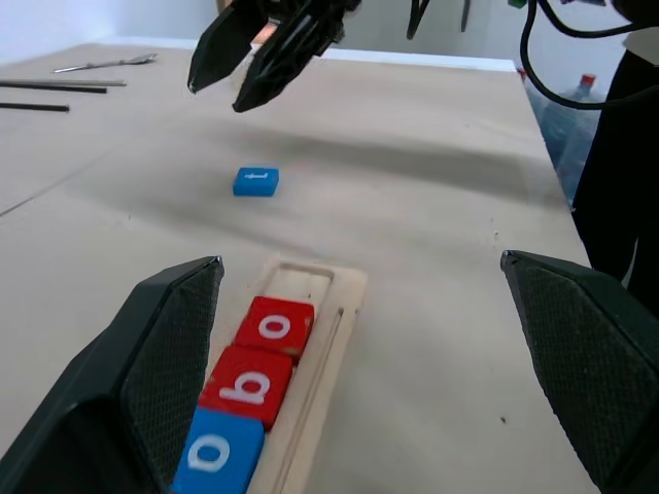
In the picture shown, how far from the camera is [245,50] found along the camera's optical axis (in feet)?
0.819

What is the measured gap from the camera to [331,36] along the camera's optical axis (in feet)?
0.796

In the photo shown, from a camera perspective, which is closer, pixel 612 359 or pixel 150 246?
pixel 612 359

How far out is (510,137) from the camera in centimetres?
40.0

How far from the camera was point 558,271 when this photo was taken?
3.14 inches

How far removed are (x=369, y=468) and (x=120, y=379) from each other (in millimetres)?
113

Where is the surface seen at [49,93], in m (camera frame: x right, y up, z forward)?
(-0.354, 0.194, 0.503)

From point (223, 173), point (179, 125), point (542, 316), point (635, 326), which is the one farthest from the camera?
point (179, 125)

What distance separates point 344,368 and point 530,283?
0.107 m

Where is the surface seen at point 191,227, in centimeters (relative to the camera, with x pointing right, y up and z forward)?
(-9.2, 1.2, 26.6)

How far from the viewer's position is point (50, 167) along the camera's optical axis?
1.095ft

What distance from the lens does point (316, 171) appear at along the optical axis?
333 mm

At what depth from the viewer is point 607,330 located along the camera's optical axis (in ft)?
0.216

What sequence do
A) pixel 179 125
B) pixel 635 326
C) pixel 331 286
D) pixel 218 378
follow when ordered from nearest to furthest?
pixel 635 326 < pixel 218 378 < pixel 331 286 < pixel 179 125

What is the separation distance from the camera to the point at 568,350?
0.247ft

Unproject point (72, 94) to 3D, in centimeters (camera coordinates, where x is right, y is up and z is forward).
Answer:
(-32.5, 19.3, 50.3)

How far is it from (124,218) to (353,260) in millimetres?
161

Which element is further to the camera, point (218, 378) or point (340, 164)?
point (340, 164)

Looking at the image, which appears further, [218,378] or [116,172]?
[116,172]

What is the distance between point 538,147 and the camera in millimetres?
382

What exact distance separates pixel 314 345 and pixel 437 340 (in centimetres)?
5.8

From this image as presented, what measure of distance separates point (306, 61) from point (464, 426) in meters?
0.208

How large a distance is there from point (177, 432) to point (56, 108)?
508mm
